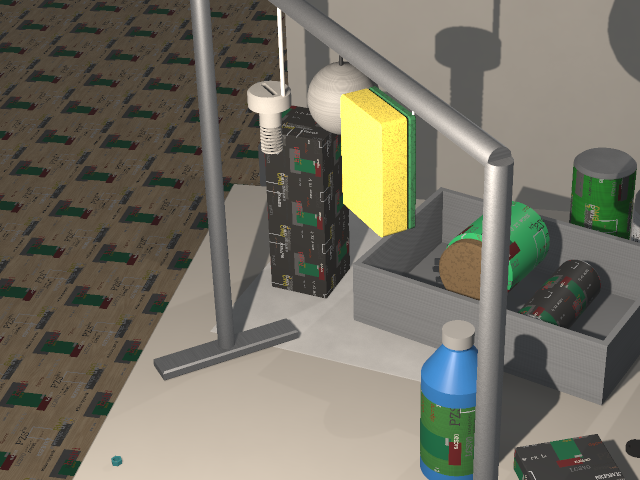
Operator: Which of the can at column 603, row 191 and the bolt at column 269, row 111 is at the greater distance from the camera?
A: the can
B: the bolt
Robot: A
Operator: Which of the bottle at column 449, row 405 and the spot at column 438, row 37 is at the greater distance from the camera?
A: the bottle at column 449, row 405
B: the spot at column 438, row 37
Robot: B
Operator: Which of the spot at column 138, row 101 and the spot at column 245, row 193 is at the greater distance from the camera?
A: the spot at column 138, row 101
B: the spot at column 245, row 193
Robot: A
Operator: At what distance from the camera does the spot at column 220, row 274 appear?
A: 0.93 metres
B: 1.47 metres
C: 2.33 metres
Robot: B
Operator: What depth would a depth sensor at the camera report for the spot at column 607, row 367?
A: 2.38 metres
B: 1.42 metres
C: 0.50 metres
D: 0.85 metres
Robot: B
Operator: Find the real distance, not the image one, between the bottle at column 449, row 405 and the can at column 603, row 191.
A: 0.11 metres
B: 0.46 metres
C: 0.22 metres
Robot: B
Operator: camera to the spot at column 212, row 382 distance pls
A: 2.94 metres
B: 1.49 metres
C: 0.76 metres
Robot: B
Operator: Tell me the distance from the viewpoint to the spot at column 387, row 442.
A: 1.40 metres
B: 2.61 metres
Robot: A
